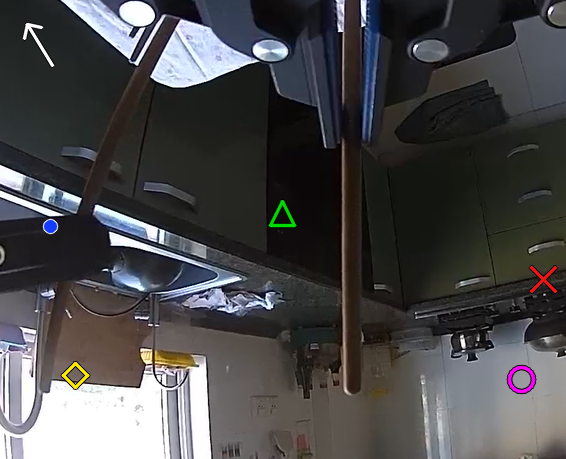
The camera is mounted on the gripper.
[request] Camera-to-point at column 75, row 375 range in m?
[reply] ~1.122 metres
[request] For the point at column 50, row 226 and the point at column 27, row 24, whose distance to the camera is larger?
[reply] the point at column 27, row 24
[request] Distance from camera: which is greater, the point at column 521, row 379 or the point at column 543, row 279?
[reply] the point at column 521, row 379
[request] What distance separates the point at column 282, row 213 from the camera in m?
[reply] ~1.174 metres
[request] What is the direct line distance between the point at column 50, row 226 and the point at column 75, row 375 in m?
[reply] ~1.240 metres
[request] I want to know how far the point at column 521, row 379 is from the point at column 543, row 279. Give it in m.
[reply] ~0.713 metres
